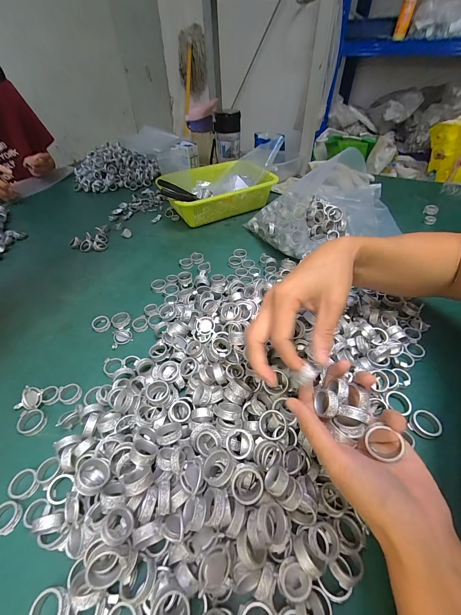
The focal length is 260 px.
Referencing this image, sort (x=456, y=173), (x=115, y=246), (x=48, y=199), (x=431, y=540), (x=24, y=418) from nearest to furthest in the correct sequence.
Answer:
(x=431, y=540)
(x=24, y=418)
(x=115, y=246)
(x=48, y=199)
(x=456, y=173)

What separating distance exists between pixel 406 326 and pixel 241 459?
306 millimetres

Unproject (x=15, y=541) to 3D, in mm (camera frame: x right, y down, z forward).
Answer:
(-193, 210, 234)

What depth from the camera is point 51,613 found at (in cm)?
19.9

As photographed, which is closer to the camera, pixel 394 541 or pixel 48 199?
pixel 394 541

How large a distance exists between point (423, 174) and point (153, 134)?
144.3cm

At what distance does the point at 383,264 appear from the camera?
274 mm

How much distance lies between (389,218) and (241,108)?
192.6 cm

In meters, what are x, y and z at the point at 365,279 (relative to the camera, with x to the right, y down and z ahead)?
(0.148, -0.030, 0.287)

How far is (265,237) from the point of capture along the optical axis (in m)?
0.542

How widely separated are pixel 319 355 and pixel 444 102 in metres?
1.847

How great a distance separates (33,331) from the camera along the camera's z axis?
40.9 centimetres

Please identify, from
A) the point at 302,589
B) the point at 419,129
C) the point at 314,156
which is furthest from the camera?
the point at 314,156

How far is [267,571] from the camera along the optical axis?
199 millimetres

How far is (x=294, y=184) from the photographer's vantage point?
0.757 metres

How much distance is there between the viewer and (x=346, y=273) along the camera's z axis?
0.727 feet

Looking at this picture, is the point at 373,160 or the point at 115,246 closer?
the point at 115,246

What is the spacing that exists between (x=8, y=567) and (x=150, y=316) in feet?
0.954

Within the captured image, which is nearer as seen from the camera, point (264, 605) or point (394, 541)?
point (394, 541)

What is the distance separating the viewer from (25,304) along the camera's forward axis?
45.6 centimetres

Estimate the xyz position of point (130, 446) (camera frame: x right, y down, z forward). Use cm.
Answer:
(-9.5, 13.2, 24.9)

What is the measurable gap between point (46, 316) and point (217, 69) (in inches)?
36.18

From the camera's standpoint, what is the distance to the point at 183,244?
0.569 meters
